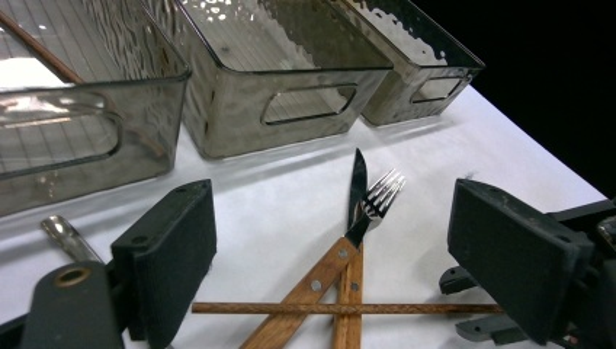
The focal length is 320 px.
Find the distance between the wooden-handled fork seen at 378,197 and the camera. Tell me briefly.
About 26.4 centimetres.

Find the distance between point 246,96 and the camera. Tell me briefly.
About 18.7 centimetres.

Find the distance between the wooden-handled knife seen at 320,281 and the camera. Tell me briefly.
About 17.7 centimetres.

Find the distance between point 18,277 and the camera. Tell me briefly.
About 14.1 centimetres.

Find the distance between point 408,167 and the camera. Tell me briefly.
About 31.2 centimetres.

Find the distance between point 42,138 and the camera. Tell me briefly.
About 18.0 centimetres.

